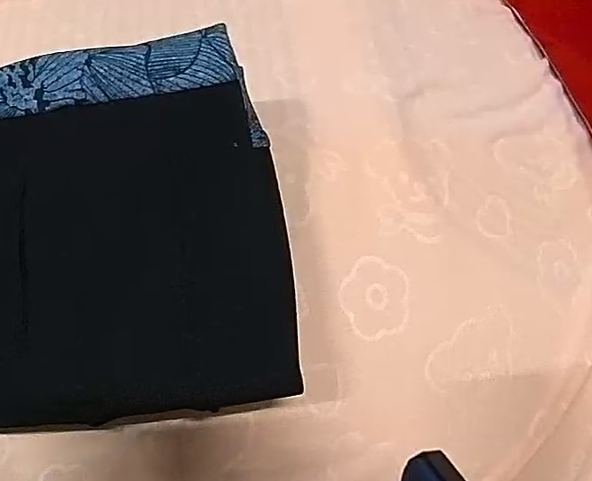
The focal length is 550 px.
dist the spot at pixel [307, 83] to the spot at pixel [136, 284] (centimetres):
20.9
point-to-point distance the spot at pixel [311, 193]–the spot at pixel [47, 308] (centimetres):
18.1
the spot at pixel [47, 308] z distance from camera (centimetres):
22.9
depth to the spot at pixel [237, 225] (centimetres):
25.8
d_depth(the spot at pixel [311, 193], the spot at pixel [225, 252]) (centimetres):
9.7
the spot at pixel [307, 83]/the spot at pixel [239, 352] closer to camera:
spot at pixel [239, 352]
